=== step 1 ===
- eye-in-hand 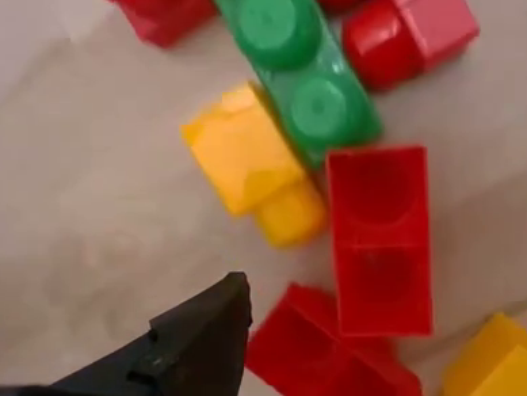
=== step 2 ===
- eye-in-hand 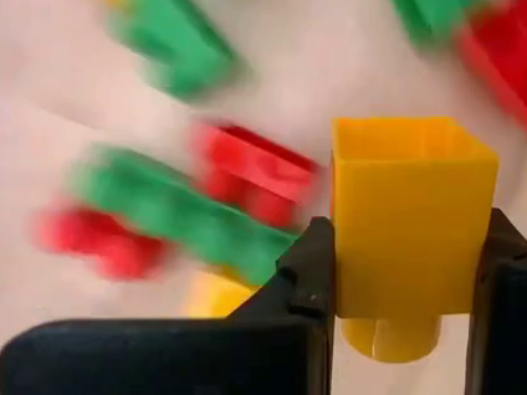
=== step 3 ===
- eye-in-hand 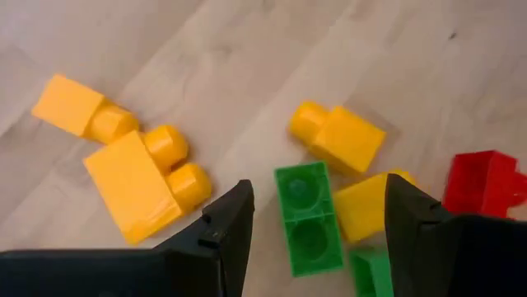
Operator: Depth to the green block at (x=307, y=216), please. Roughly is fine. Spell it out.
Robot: six inches
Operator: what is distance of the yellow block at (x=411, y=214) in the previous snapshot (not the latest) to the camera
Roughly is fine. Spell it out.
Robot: three inches
